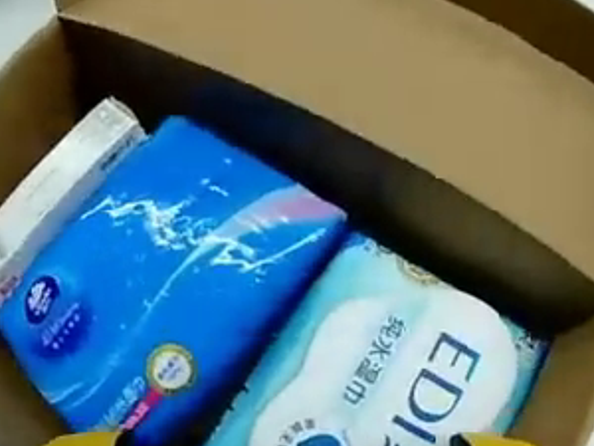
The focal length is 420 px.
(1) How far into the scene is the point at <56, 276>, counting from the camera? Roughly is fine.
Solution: I'd say 15cm.
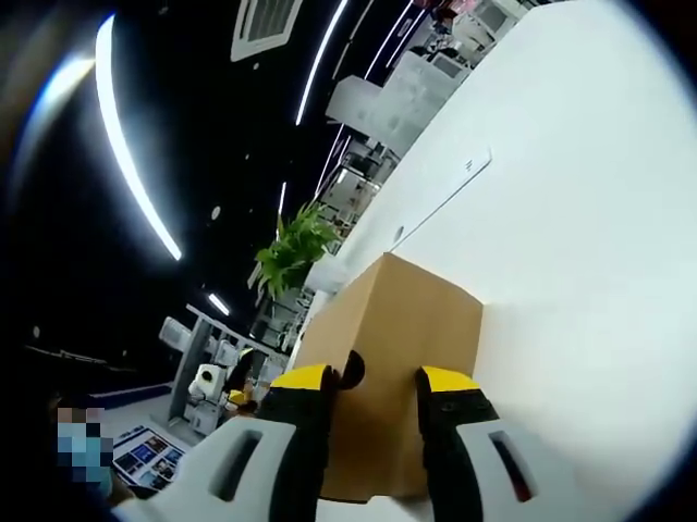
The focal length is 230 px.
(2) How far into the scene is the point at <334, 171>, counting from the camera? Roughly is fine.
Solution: I'd say 526cm.
